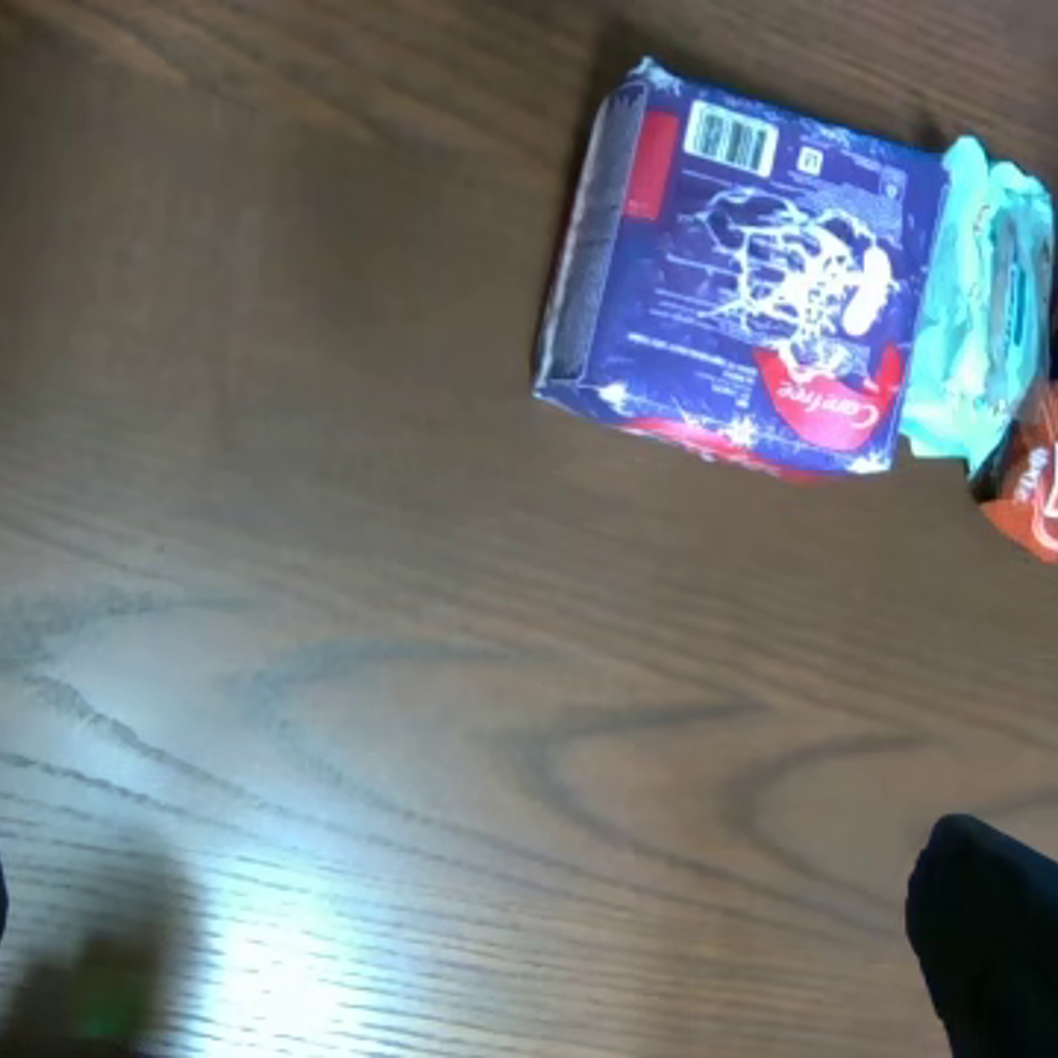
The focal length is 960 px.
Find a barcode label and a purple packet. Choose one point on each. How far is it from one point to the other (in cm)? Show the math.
Barcode label: pixel (730, 136), depth ≈ 32.7 cm
Purple packet: pixel (736, 292), depth ≈ 33.1 cm
Difference in the image plane ≈ 5.3 cm
Depth difference = 33.1 − 32.7 = 0.4 cm
Total distance = √(difference in the image plane² + depth difference²) = √(5.3² + 0.4²) = 5.3 cm
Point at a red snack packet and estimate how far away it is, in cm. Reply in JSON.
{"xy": [1038, 489], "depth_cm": 39.8}
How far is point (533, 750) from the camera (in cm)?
39.1
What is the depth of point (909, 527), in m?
0.415
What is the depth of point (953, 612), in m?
0.421
